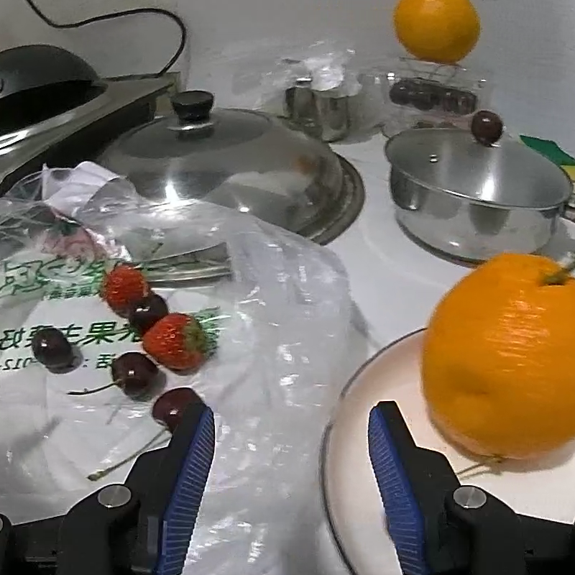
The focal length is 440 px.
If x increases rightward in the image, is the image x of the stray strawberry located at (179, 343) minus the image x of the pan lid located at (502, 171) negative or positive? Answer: negative
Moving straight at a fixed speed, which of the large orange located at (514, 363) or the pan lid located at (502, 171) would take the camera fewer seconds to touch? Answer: the large orange
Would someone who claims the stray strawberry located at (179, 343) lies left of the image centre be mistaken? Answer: no
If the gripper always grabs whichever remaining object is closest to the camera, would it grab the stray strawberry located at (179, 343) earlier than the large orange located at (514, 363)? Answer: no
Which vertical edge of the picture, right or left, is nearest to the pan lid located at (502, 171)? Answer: right
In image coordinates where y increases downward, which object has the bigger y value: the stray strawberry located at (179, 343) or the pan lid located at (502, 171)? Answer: the stray strawberry
